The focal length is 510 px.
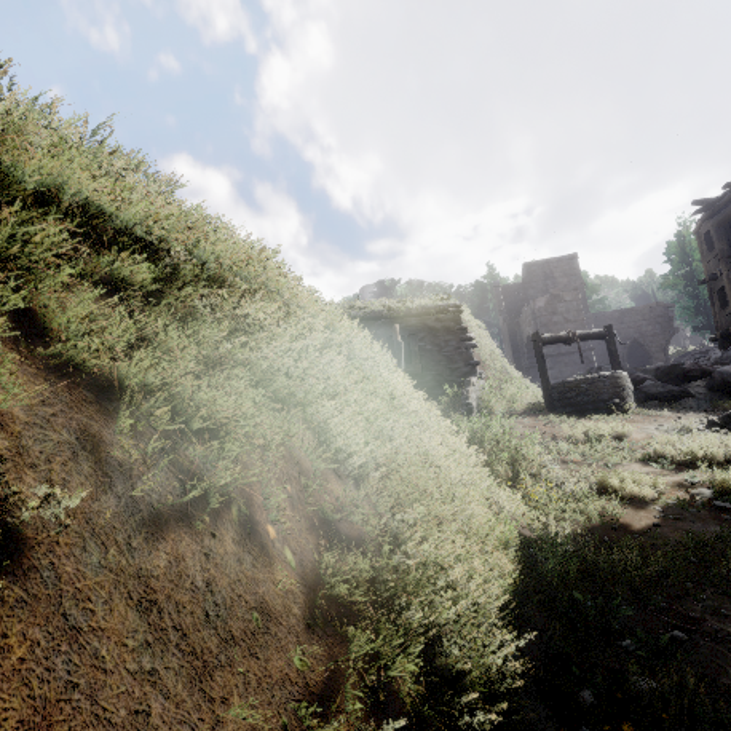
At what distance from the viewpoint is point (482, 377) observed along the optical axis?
13.3 meters

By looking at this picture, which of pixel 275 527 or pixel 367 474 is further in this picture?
pixel 367 474

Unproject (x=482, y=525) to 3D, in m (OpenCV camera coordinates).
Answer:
(0.83, 1.10, 3.60)

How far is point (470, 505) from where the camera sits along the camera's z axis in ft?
12.8

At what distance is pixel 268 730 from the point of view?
5.48ft

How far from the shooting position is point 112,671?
1.40 m

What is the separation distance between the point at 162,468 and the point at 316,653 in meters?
0.88

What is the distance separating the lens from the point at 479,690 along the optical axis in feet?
7.13

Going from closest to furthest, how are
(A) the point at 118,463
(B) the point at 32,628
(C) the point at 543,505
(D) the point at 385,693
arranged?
(B) the point at 32,628, (A) the point at 118,463, (D) the point at 385,693, (C) the point at 543,505

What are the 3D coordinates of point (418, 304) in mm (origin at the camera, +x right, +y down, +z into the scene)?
(1583, -1804, 14546)

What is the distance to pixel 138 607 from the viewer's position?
152cm

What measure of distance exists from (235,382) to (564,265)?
1503 inches

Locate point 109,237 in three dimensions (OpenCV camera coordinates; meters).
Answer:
(-1.05, -0.54, 2.14)

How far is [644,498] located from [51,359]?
5.95m

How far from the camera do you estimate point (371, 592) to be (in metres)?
2.13

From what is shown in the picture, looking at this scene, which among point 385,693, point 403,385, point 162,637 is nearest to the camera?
point 162,637

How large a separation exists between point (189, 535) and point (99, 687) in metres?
0.47

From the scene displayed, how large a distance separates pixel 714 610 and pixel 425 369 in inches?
440

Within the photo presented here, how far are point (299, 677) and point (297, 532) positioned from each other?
18.2 inches

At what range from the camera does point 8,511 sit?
1375 mm

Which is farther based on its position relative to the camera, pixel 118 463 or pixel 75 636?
pixel 118 463

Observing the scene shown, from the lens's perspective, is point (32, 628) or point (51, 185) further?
point (51, 185)

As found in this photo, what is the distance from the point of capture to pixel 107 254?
2.13m
